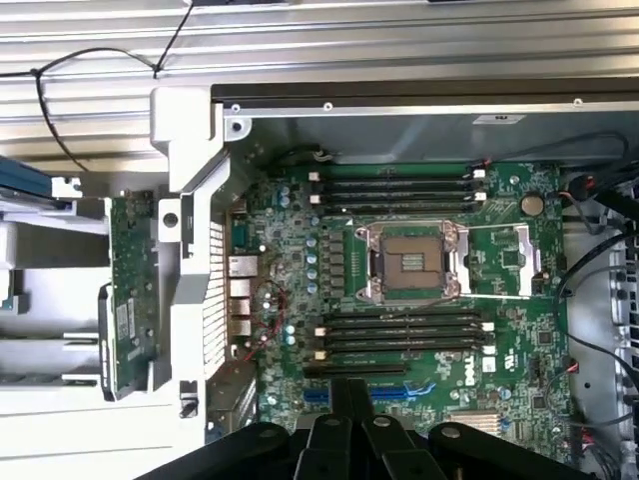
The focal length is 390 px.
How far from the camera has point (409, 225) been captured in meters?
0.36

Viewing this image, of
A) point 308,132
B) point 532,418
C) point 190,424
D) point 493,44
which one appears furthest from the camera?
point 493,44

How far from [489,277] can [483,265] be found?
1.2 centimetres

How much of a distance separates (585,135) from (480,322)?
168 millimetres

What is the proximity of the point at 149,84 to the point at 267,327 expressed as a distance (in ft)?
0.86

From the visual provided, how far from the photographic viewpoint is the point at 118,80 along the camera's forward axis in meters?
0.39

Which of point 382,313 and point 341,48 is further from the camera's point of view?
point 341,48

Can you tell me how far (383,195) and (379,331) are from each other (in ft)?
0.41

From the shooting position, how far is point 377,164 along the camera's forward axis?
1.187 feet

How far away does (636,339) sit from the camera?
0.36m

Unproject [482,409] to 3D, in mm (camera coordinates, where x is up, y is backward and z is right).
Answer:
(-149, -353, 149)

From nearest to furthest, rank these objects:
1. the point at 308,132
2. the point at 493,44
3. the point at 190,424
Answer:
the point at 190,424 → the point at 308,132 → the point at 493,44

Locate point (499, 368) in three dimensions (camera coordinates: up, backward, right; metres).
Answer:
(-0.113, -0.356, 0.165)

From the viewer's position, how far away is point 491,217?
362mm

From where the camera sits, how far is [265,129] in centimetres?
25.9

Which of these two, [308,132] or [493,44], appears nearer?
[308,132]

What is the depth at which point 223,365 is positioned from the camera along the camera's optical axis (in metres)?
0.31

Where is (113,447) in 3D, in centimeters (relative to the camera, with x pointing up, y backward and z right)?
(-19.2, -36.8, -19.5)

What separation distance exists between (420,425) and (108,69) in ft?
1.48

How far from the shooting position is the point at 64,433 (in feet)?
1.21

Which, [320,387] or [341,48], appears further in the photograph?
[341,48]

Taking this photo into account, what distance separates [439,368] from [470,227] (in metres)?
0.13

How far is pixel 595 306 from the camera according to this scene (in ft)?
1.22
